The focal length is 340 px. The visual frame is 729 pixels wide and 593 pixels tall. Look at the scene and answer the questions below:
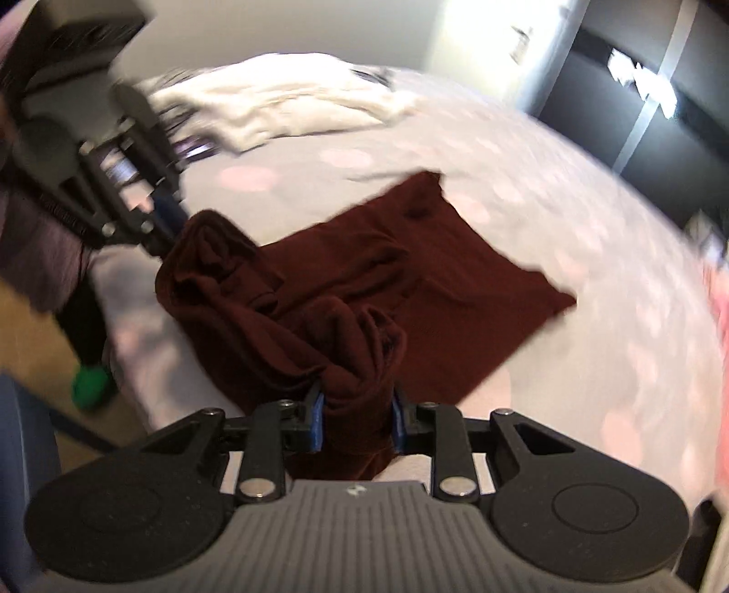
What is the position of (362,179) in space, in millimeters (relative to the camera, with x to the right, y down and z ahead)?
(2, -199, 513)

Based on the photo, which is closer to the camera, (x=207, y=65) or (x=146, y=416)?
(x=146, y=416)

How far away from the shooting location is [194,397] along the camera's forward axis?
24.2 centimetres

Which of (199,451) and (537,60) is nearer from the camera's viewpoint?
(199,451)

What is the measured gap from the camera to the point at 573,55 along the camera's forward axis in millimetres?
1555

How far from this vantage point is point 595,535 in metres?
0.037

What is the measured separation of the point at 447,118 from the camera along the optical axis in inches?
36.93

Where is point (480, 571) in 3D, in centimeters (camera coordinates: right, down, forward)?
(1.7, 3.7, 3.5)

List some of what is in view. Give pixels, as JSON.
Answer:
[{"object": "green slipper", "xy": [91, 388]}]

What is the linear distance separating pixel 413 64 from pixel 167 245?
9.140 feet

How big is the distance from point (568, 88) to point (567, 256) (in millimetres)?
2176

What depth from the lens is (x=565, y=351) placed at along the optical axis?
14.92 inches

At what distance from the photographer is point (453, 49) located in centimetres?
211.8

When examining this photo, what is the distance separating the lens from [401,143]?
2.193 feet

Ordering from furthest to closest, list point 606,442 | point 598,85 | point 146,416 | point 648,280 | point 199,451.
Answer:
point 598,85, point 648,280, point 606,442, point 146,416, point 199,451

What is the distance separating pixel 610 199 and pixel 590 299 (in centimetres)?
83.8

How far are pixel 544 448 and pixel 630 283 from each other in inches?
29.12

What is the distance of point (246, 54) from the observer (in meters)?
1.394
